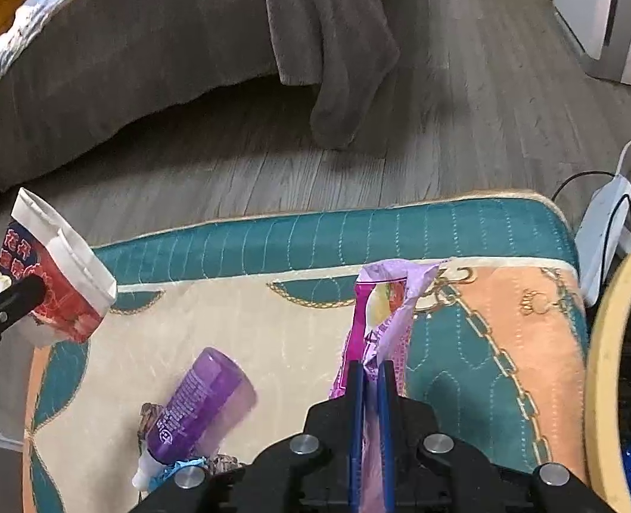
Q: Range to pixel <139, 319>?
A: 29.3 centimetres
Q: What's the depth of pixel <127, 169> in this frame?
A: 88.2 centimetres
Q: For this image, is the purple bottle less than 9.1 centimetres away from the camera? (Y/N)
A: N
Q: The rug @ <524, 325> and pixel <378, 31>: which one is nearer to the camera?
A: The rug @ <524, 325>
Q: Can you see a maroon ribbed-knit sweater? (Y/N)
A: N
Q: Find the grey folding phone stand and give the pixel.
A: Not in the image
